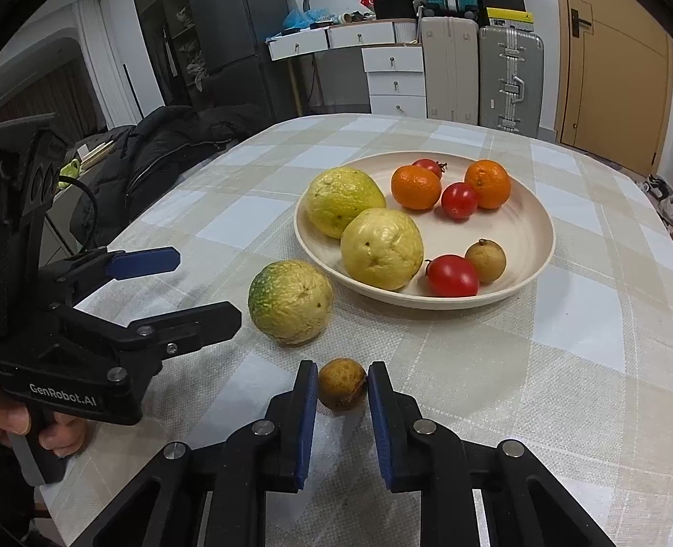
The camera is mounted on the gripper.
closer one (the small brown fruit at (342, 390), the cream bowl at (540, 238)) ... small brown fruit
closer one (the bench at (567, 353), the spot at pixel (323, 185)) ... bench at (567, 353)
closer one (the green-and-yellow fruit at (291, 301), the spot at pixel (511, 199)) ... green-and-yellow fruit at (291, 301)
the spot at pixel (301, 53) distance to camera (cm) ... 151.5
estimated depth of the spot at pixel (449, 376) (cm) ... 13.6
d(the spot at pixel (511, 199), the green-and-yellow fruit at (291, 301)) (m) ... 0.211
